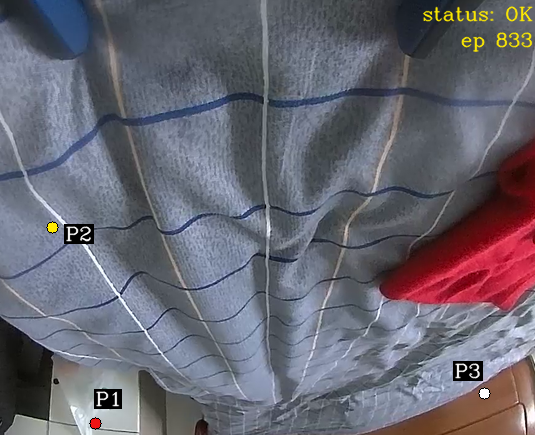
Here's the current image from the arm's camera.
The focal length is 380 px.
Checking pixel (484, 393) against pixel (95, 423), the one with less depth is pixel (95, 423).
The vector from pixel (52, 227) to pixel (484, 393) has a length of 1991 millimetres.
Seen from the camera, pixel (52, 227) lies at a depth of 132 millimetres.
